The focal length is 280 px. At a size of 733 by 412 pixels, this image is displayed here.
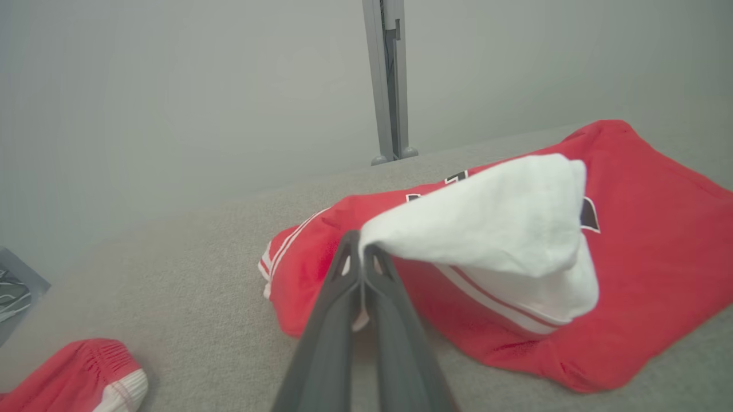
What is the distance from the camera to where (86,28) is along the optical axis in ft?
1.394

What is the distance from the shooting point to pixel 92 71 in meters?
0.463

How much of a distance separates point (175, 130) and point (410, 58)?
1.595 ft

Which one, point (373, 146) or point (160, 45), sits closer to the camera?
point (160, 45)

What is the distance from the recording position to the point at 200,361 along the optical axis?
0.183 meters

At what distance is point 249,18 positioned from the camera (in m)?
0.462

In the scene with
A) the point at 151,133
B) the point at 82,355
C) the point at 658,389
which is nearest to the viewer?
the point at 658,389

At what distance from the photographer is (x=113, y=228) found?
0.649m

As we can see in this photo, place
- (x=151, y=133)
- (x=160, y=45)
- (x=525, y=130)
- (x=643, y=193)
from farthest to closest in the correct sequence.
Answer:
(x=525, y=130), (x=151, y=133), (x=160, y=45), (x=643, y=193)

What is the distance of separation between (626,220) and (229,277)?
12.65 inches

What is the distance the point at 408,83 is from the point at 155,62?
46.8 cm

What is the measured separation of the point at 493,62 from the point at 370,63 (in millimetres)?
261

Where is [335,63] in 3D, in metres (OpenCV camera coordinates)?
(-0.056, -0.297, 0.527)

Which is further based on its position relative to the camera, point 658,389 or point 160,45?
point 160,45

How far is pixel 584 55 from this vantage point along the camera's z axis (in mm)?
587

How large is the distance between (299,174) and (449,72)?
392 millimetres

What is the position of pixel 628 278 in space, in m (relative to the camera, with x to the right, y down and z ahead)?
(0.167, 0.037, 0.172)

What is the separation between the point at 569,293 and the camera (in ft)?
0.405

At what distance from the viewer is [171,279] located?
0.252 m

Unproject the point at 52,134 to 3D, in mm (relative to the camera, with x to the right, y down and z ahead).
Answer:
(-600, -165, 507)

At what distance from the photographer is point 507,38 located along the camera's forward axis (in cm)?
55.0

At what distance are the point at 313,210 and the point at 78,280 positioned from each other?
10.29 inches

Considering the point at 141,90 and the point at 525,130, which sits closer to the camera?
the point at 141,90
